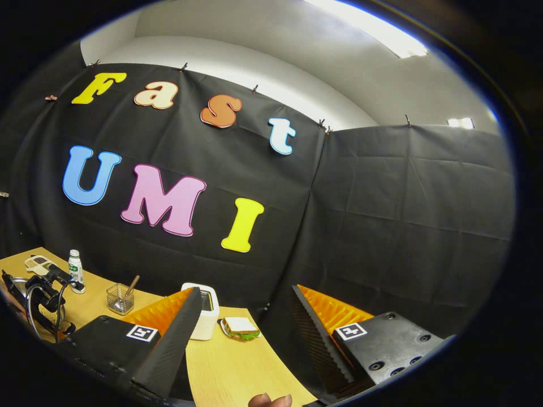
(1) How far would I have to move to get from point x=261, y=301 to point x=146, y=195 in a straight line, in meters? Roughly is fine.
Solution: 0.96 m
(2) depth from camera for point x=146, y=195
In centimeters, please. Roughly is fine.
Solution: 71 cm
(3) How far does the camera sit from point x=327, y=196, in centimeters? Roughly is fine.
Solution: 111 cm
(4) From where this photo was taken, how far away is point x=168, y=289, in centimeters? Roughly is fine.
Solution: 72 cm
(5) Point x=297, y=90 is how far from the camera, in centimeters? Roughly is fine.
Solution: 137 cm
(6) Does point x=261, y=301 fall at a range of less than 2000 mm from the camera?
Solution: Yes
